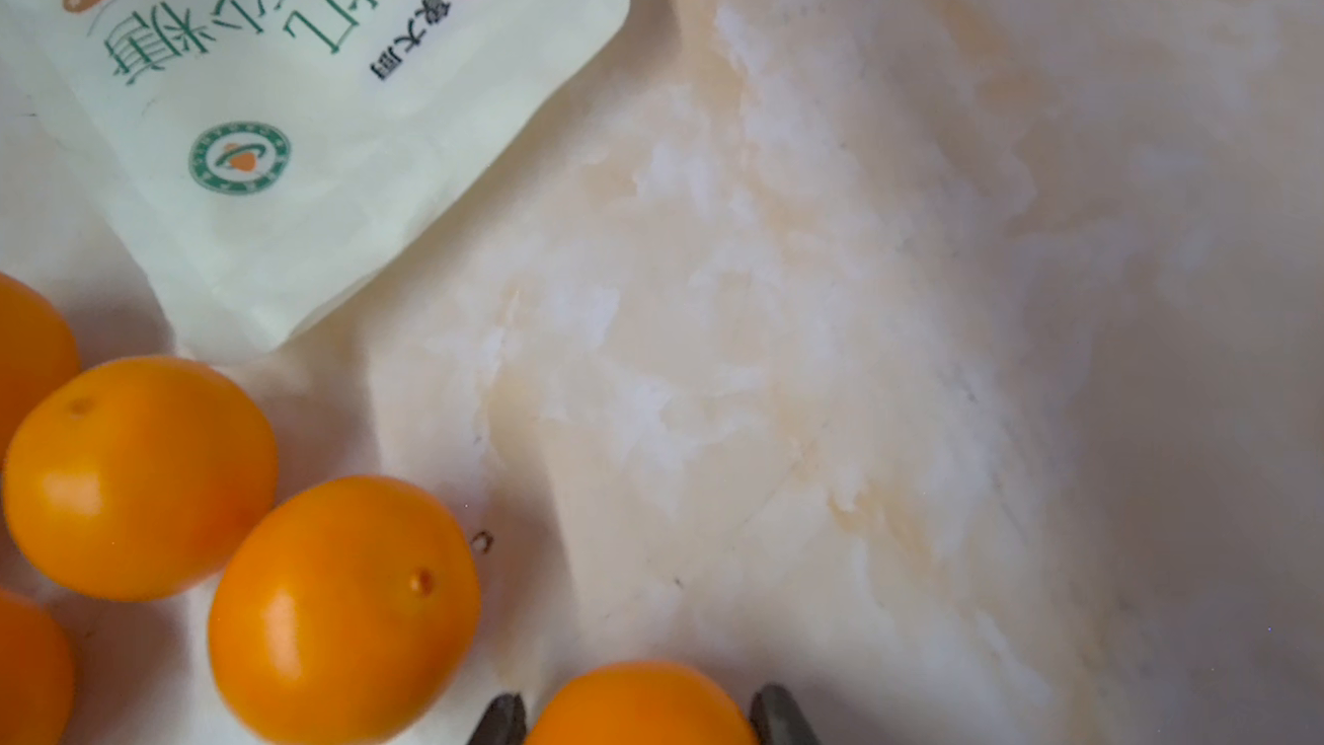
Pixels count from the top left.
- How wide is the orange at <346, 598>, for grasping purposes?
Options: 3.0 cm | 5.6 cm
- 3.0 cm
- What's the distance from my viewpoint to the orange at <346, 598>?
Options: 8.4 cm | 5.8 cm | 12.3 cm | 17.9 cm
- 8.4 cm
